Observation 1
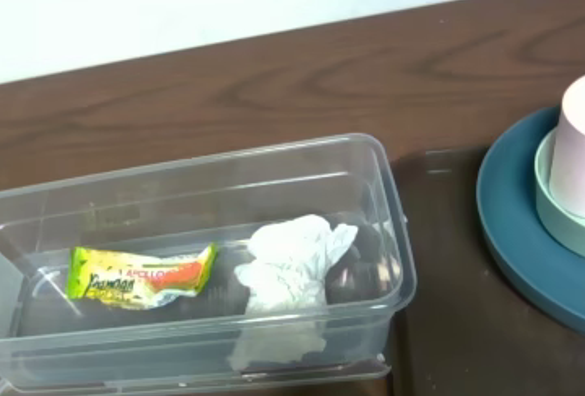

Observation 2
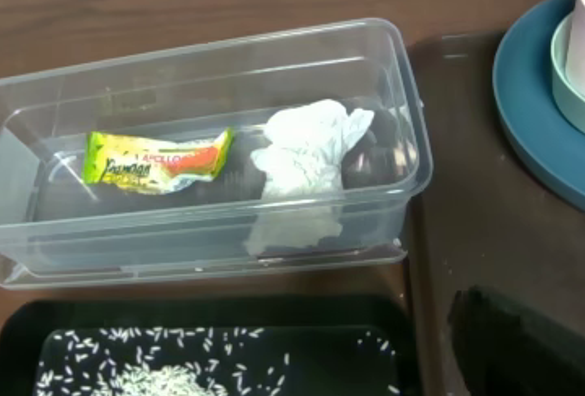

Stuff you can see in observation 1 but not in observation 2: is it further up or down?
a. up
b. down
a
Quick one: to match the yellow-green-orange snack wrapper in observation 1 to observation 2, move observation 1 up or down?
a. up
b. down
a
